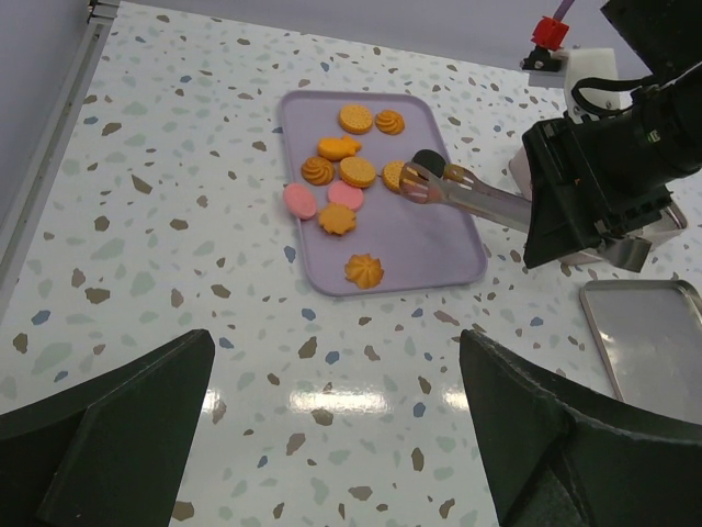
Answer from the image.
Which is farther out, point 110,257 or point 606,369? I'd go with point 606,369.
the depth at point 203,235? It's 46.0 cm away.
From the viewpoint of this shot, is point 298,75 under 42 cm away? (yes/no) No
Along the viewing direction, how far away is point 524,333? I'd estimate 49.2 cm.
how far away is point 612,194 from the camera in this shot Maybe 29.8 cm.
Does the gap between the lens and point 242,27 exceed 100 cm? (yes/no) No
